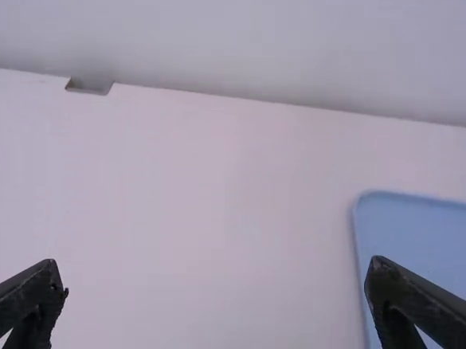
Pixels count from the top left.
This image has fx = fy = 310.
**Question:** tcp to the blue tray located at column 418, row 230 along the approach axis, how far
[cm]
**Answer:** 19.3 centimeters

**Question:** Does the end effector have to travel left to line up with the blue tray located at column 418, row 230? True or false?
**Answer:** false

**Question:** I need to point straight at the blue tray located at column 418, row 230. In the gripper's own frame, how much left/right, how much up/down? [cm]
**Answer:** right 21.6 centimeters and down 13.5 centimeters

